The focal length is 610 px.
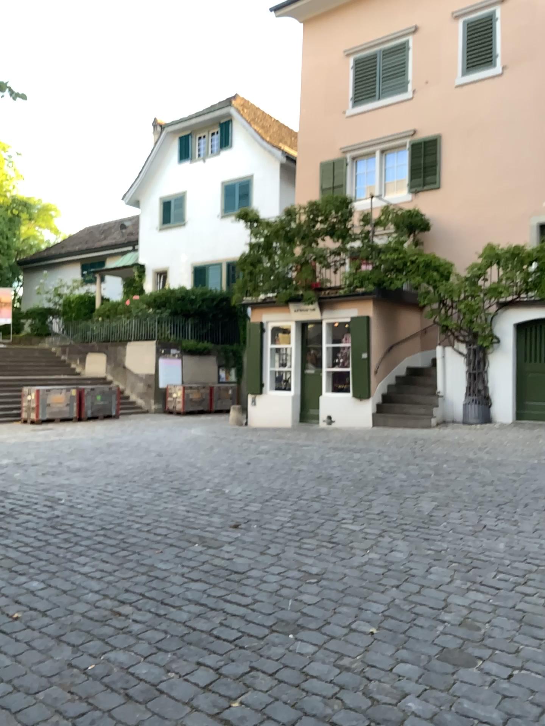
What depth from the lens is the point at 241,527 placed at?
16.2 feet

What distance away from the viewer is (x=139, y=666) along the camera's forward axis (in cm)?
273

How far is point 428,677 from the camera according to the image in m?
2.63

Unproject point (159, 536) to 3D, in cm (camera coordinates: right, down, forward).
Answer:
(-87, 140, 470)

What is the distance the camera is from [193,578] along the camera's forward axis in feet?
12.5

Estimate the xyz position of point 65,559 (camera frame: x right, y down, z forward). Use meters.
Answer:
(-1.43, 1.41, 4.21)

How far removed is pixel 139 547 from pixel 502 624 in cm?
251

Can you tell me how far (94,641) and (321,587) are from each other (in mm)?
1350

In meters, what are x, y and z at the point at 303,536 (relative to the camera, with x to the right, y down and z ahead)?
(0.25, 1.40, 4.71)

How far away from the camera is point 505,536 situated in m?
4.62

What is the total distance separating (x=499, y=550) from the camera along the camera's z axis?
4293 millimetres

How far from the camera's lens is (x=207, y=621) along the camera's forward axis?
3195mm

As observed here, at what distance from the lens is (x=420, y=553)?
4.27 metres

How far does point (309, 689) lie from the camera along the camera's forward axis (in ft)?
8.29
